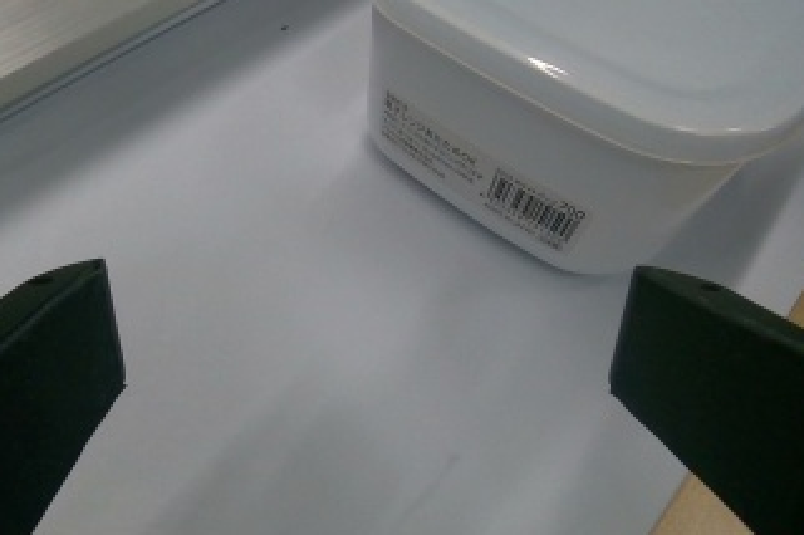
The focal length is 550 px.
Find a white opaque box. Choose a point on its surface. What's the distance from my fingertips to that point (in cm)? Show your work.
Where the fingertips would meet: pixel (377, 308), depth ≈ 11.2 cm
White opaque box: pixel (574, 111), depth ≈ 11.8 cm
Ahead = object depth - fingertip depth = 11.8 - 11.2 = 0.6 cm
Right of the fingertips ≈ 4.3 cm
Down from the fingertips ≈ -4.3 cm
Straight-line distance = √(ahead² + right² + down²) = √(0.6² + 4.3² + (-4.3)²) = 6.1 cm
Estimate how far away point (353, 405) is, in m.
0.15
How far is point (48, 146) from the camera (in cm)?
19.2
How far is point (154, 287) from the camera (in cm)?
16.4
